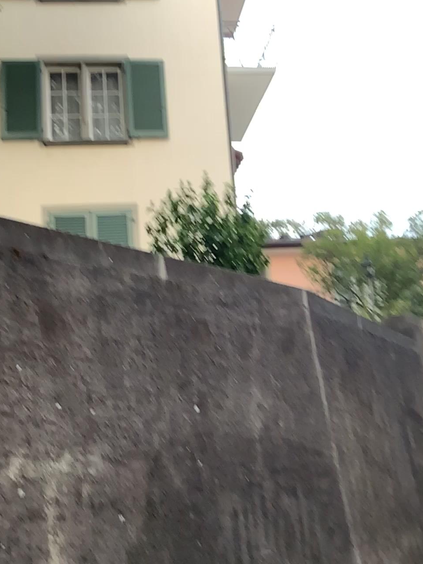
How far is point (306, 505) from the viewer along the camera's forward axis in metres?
4.49

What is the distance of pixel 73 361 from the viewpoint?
322cm

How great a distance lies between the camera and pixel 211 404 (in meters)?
3.98

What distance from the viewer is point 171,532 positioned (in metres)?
3.42

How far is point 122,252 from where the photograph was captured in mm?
3695

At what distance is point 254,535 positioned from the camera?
3963 mm

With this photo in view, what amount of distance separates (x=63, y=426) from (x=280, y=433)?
1807 millimetres

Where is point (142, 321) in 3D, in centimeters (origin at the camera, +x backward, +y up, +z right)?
(-370, -21, -36)

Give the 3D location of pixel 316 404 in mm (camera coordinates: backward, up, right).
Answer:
(-4919, -852, 733)

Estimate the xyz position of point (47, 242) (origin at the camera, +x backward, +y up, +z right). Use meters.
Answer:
(-3.28, 0.18, -0.77)

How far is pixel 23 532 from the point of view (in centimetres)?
273

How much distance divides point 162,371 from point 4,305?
3.38 ft

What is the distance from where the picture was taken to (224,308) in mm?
4370

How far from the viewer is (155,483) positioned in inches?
135
